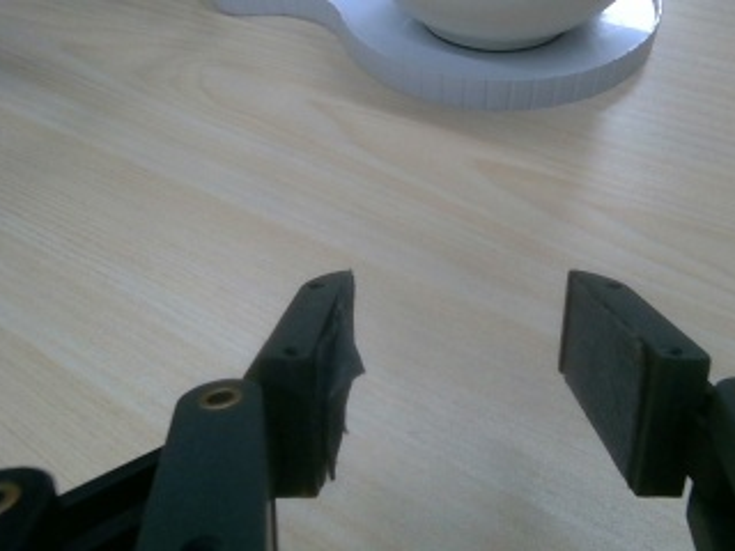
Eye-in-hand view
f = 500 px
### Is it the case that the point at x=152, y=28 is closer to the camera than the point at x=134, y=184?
no

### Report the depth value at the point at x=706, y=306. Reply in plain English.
Approximately 15.2 centimeters.

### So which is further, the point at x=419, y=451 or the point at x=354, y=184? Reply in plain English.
That's the point at x=354, y=184.

